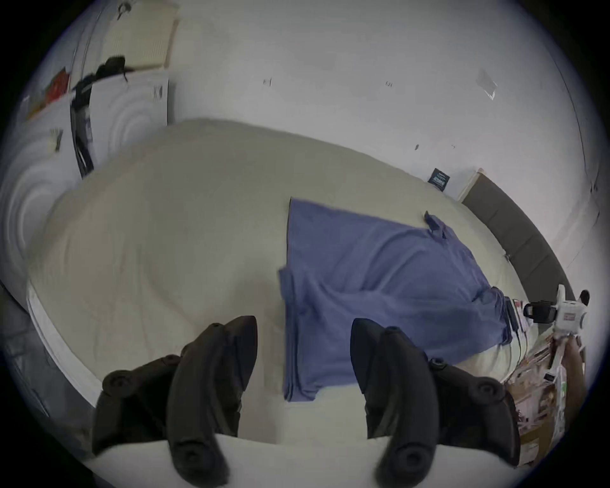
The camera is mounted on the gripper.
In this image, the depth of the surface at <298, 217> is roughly 34.6 centimetres.
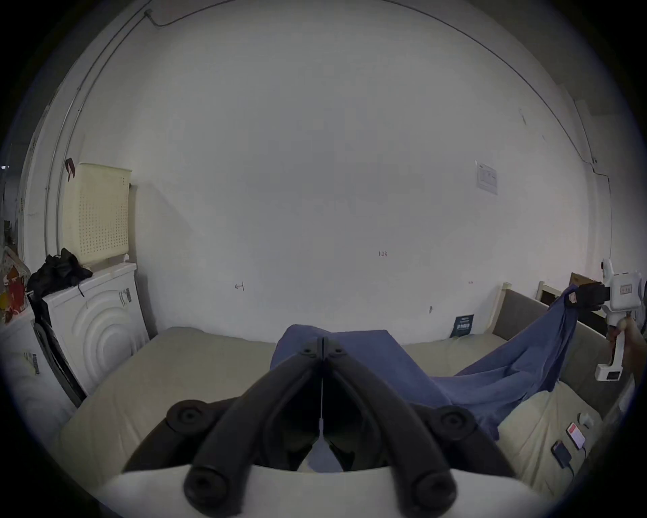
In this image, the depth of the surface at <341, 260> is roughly 82.7 centimetres.
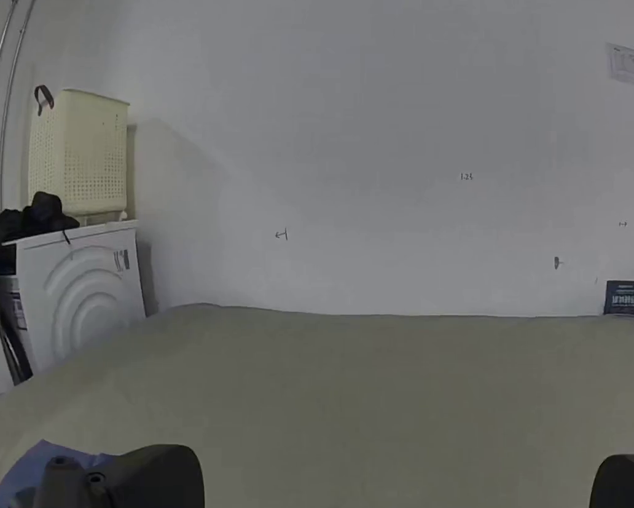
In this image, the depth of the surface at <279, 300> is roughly 128.0 centimetres.
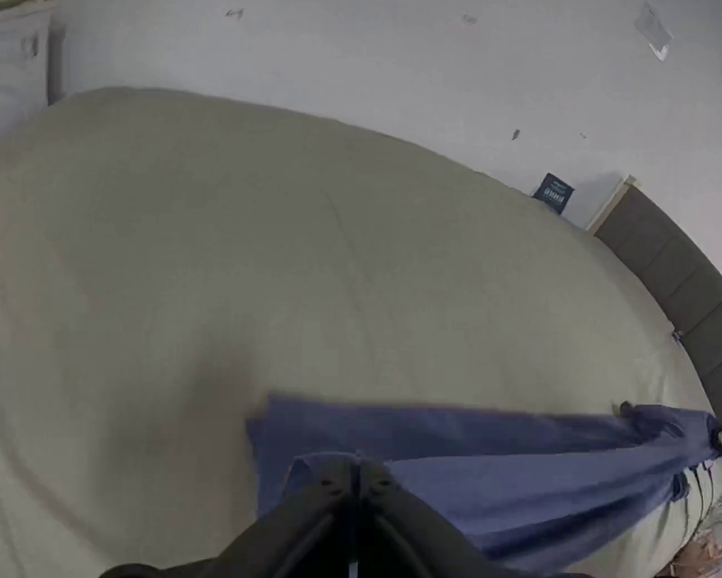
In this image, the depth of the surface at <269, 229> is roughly 35.3 centimetres.
